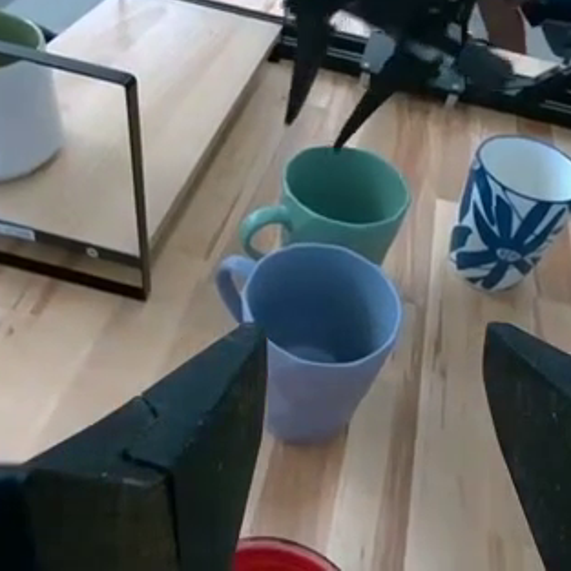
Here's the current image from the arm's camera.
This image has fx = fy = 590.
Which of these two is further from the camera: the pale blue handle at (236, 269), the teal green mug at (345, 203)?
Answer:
the teal green mug
